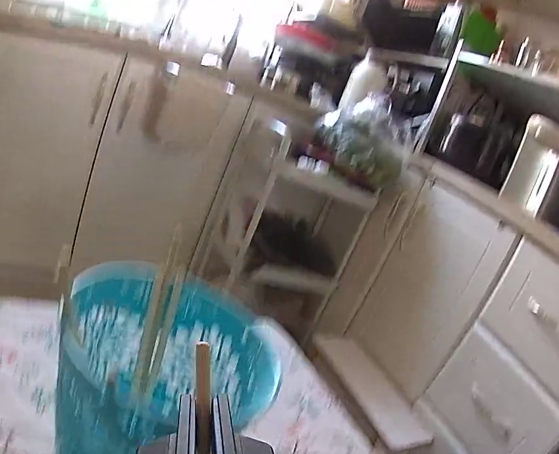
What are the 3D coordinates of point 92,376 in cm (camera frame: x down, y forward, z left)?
(6.5, 15.7, 8.2)

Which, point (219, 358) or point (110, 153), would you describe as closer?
point (219, 358)

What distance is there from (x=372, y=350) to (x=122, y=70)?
985 mm

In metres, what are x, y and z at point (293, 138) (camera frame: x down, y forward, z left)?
(-0.267, 1.203, -0.047)

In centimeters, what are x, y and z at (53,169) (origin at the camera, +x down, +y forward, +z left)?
(-17.5, 95.0, 58.4)

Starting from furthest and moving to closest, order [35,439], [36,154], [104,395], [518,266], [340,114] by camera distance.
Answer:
[340,114], [36,154], [518,266], [35,439], [104,395]

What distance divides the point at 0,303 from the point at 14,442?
18.8 centimetres

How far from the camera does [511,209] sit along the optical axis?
2.629ft

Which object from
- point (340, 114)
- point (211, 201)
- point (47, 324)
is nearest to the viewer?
point (47, 324)

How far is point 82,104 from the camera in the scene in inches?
36.34

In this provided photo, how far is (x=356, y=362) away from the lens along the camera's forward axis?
3.132ft

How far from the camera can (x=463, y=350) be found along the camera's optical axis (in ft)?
2.71

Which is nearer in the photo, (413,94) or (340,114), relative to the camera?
(340,114)

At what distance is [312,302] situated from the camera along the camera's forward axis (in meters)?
1.26

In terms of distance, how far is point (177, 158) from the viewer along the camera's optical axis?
3.597 ft

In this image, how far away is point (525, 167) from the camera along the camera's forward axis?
1004mm

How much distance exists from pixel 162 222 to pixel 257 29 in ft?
3.25

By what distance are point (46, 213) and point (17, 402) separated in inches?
33.69

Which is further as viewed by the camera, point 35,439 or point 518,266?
point 518,266

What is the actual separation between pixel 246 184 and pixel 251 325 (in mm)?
846

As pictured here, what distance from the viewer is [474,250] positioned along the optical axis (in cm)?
87.1

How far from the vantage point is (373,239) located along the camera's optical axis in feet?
3.74

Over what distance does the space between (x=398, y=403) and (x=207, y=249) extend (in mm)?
698
